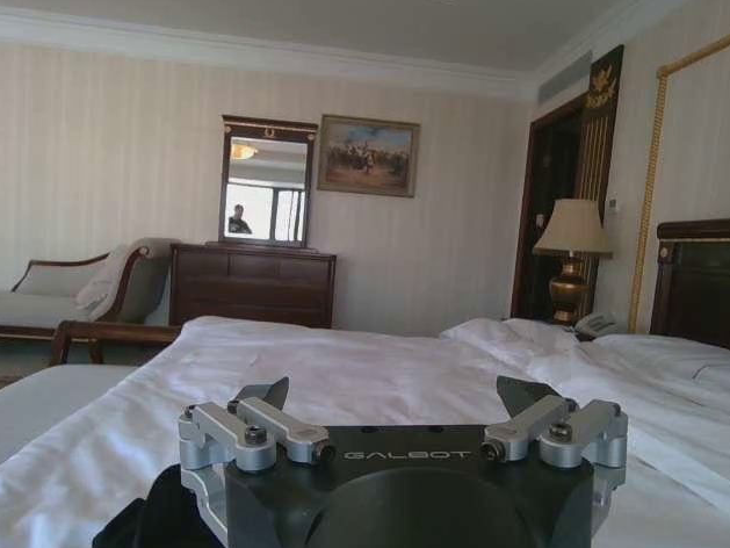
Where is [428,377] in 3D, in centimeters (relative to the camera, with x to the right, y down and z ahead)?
(17.1, 27.9, 122.5)

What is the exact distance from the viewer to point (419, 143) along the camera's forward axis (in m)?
3.809

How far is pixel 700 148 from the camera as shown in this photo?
81.63 inches

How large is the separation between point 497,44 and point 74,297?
367.7 cm

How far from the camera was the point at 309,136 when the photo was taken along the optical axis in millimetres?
3672

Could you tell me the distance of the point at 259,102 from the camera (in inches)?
144.42

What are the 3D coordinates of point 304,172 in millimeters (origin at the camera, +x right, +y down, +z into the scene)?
(-488, -817, 3700)

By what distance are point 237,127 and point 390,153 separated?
123.5 cm

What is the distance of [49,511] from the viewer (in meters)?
0.555

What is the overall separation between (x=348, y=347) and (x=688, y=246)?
5.351ft

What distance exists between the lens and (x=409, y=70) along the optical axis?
3.758 m

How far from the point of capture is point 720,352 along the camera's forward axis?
1.675 meters

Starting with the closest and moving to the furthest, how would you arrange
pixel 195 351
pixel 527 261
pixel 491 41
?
pixel 195 351, pixel 491 41, pixel 527 261

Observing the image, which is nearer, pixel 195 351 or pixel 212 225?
pixel 195 351

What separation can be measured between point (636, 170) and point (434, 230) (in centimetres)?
166.3

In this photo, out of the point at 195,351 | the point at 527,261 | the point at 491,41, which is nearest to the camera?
the point at 195,351

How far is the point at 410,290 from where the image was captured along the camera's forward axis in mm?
3887

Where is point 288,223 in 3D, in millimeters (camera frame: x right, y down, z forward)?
(-623, -409, 3723)

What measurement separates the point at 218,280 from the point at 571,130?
9.534 ft

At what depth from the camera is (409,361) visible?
1398mm

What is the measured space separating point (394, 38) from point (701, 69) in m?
2.029

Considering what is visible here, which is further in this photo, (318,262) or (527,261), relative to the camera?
(527,261)
